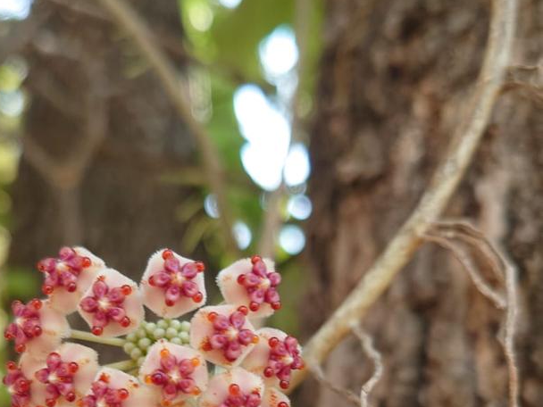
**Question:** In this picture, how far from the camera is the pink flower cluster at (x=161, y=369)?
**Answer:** I'd estimate 243 millimeters.

